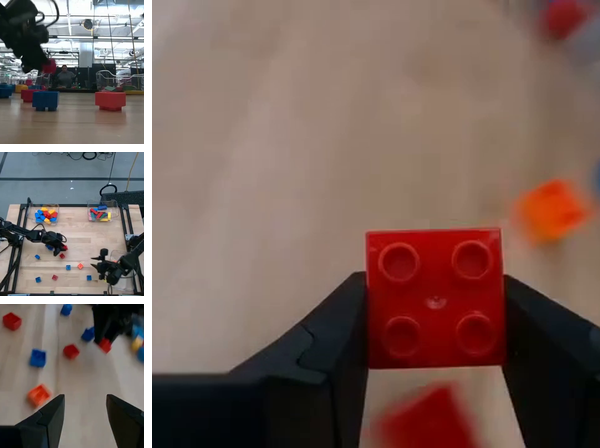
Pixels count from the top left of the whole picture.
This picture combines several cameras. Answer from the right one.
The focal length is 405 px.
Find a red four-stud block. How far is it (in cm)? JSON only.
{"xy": [435, 299], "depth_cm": 9.0}
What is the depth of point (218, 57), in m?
0.200
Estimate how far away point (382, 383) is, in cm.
17.4
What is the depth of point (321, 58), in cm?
23.2
